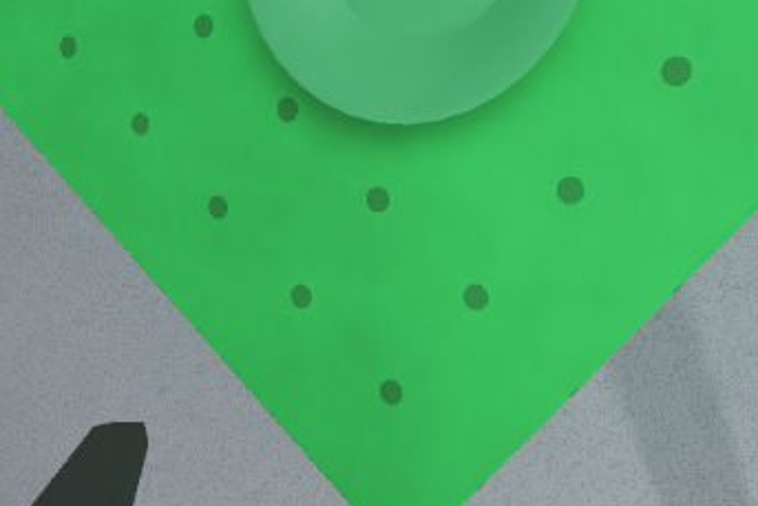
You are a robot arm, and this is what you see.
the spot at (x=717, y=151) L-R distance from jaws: Right by 0.106 m
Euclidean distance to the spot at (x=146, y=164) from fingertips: 0.345 m
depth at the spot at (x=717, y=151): 0.316 m
